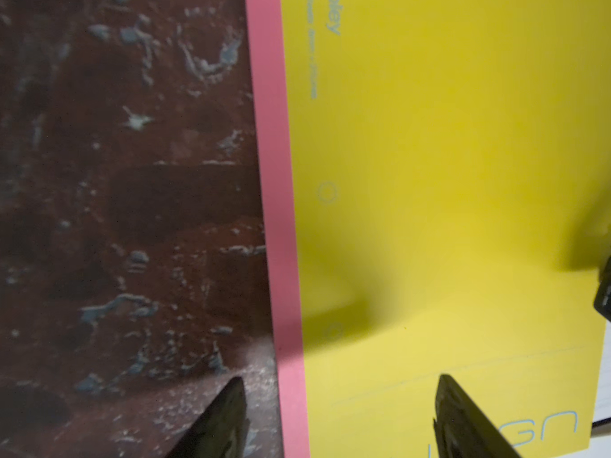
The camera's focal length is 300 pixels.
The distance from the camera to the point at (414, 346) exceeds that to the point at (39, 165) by 0.030 m.
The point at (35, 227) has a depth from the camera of 0.094 m.
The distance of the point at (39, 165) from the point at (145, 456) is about 0.093 m.
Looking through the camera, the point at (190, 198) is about 0.098 m away.
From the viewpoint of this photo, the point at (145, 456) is 0.111 m away.
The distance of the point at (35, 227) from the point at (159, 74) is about 0.053 m.
